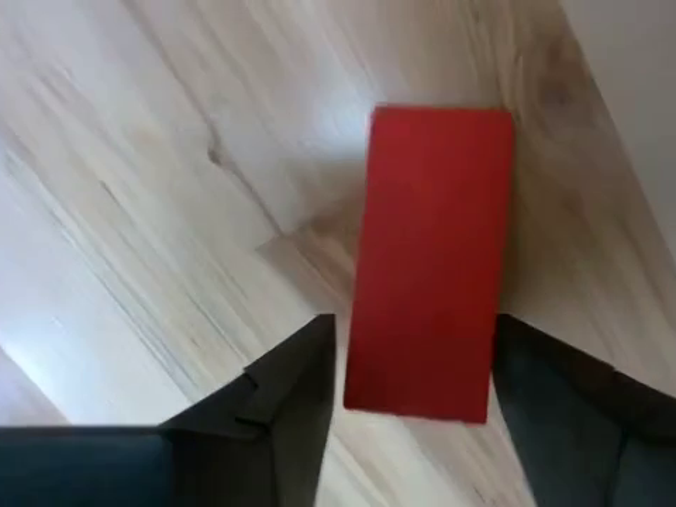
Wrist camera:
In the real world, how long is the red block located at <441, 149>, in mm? Roughly 62 millimeters.
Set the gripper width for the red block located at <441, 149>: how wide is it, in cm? Roughly 2.8 centimeters.
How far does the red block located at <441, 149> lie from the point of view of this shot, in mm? Roughly 91 millimeters.
